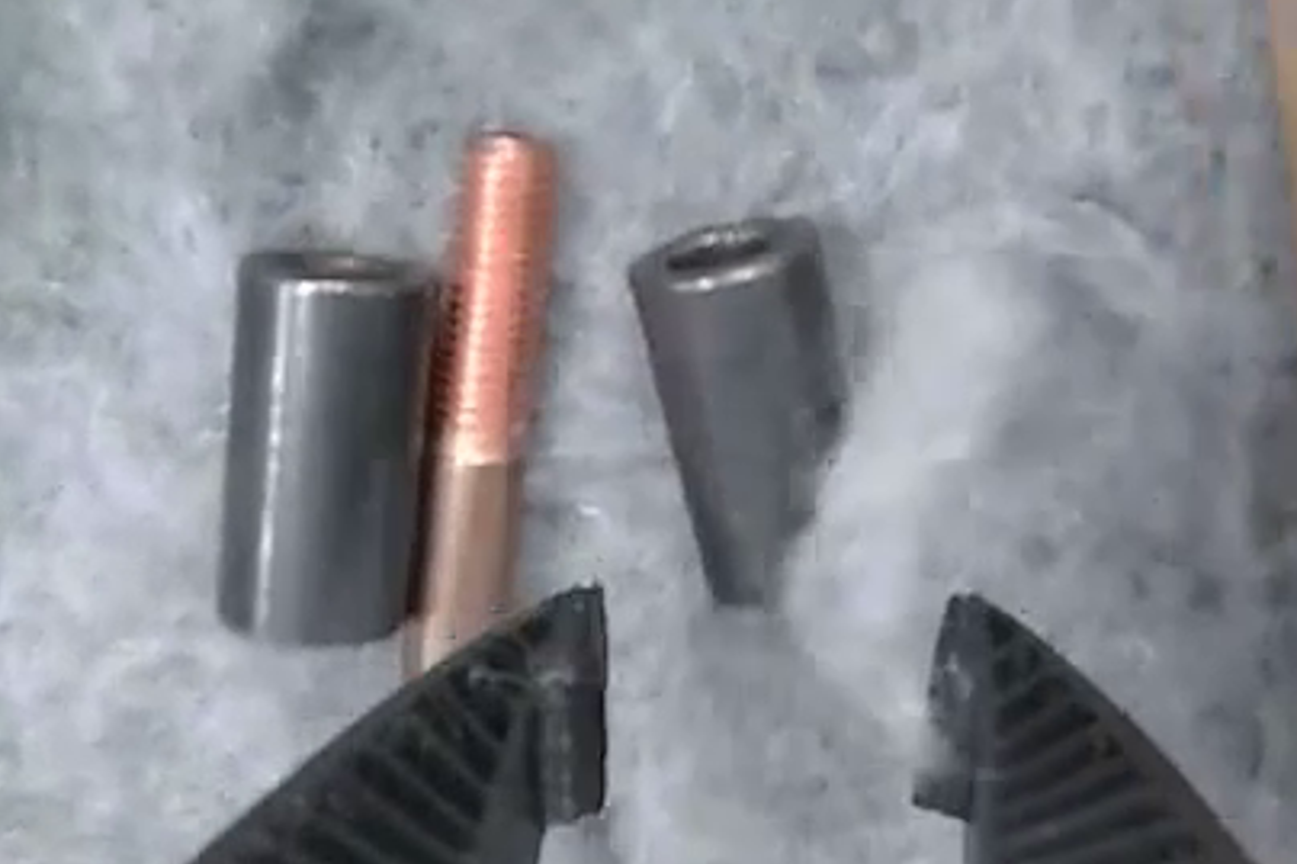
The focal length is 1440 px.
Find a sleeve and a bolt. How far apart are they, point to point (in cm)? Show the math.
Sleeve: pixel (743, 403), depth ~ 14.3 cm
Bolt: pixel (479, 358), depth ~ 14.3 cm
Gap in the image plane ~ 2.6 cm
Depth gap = 14.3 - 14.3 = 0.0 cm
Distance = sqrt(gap in the image plane**2 + depth gap**2) = sqrt(2.6**2 + 0.0**2) = 2.6 cm
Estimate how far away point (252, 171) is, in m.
0.141
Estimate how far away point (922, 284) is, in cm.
15.0
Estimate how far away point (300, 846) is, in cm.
9.9
